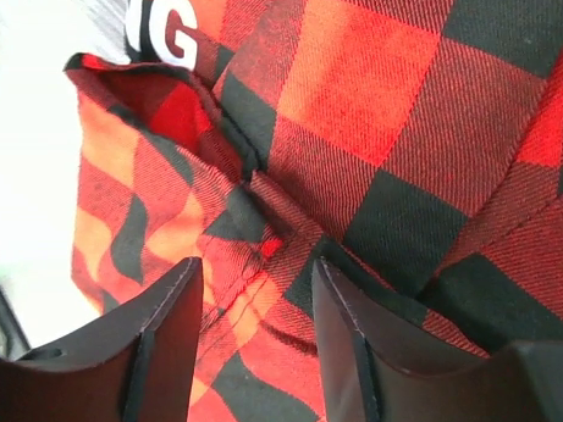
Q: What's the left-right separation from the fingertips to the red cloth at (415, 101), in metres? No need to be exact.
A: right: 0.04 m
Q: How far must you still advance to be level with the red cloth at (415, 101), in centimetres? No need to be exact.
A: 2 cm
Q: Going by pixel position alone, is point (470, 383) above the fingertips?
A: no
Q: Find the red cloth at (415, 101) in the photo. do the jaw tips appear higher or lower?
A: lower
